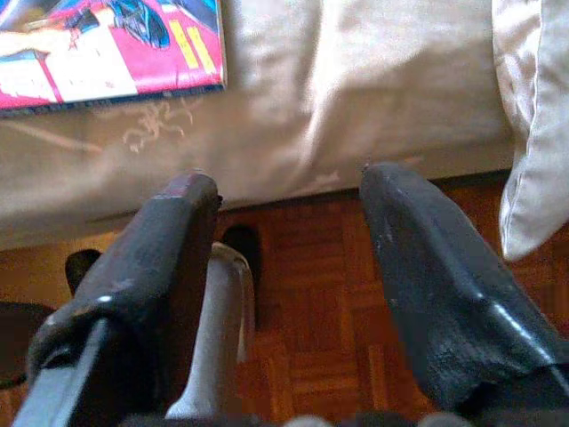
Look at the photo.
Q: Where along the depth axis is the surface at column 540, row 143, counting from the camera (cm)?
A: It's roughly 18.7cm from the lens.
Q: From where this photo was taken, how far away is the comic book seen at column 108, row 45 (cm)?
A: The comic book seen at column 108, row 45 sits about 21.3cm away.
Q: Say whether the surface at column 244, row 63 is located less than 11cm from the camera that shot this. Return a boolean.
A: false
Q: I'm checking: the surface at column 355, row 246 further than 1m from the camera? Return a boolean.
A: false
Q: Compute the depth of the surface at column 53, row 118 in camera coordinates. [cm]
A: That's 23.1cm.
